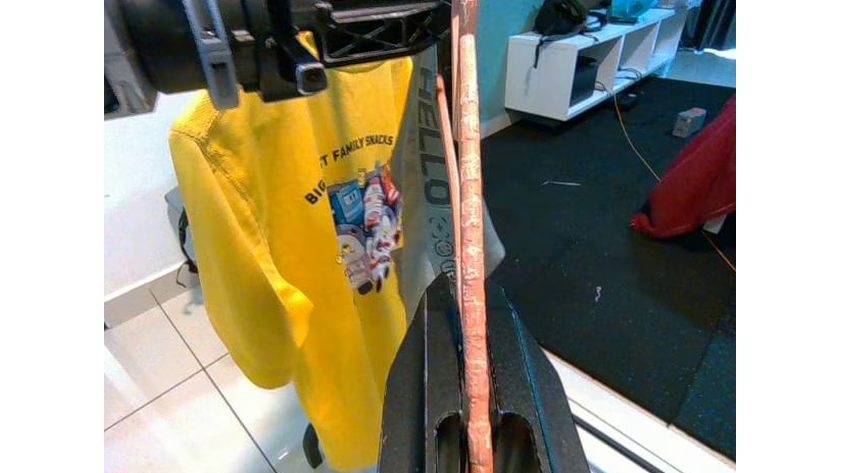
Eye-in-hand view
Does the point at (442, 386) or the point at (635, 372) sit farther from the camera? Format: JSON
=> {"value": "point at (635, 372)"}
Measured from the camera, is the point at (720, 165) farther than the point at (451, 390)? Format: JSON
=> {"value": true}
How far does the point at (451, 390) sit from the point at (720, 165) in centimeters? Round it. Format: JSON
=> {"value_cm": 135}
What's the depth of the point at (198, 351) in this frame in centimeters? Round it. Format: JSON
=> {"value_cm": 111}
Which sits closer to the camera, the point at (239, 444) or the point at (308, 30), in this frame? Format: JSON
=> {"value": "point at (308, 30)"}
